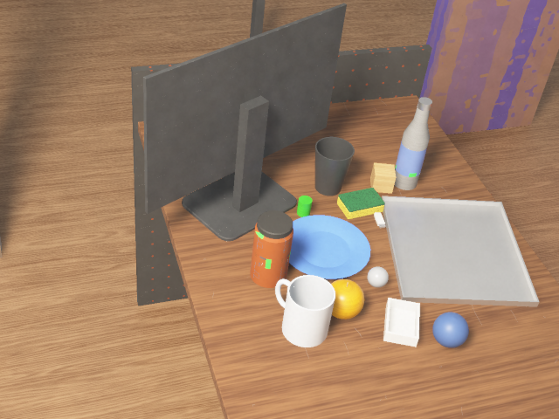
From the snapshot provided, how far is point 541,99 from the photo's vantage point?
356.2cm

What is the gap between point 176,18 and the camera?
378.5 cm

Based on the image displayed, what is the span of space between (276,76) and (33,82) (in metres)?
1.930

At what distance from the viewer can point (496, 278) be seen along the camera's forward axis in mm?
1701

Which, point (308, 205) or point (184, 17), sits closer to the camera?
point (308, 205)

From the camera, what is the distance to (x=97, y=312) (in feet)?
7.892

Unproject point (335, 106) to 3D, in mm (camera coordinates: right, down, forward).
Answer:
(149, -271, 2136)

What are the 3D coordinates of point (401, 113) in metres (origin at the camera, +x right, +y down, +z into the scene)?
(0.323, -0.253, 2.141)

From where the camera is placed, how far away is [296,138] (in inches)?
71.40

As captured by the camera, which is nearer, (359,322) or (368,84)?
(359,322)

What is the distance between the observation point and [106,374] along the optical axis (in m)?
2.243

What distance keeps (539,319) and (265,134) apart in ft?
2.202

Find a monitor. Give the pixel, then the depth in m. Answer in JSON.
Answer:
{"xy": [238, 120], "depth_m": 1.630}

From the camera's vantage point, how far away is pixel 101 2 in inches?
150.94

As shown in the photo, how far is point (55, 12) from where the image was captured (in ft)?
12.193

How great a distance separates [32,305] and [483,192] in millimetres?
1350

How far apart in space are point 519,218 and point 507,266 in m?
1.259

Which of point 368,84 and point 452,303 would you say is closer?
point 452,303

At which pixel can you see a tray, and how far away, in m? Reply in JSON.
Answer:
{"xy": [456, 252], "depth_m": 1.750}
